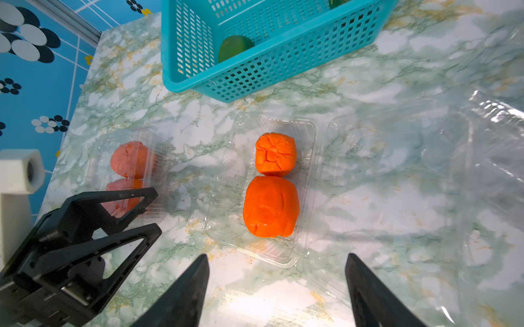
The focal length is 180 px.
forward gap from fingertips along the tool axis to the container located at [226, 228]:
6.0 inches
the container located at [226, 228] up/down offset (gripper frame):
5.3 inches down
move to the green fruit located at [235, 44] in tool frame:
2.4 inches to the left, 4.4 inches up, 11.1 inches forward
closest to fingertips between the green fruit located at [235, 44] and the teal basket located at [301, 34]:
the teal basket
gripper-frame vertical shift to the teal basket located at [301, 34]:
4.5 inches up
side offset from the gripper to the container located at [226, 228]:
2.9 inches to the left
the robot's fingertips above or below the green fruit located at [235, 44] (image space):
below
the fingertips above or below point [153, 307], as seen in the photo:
above
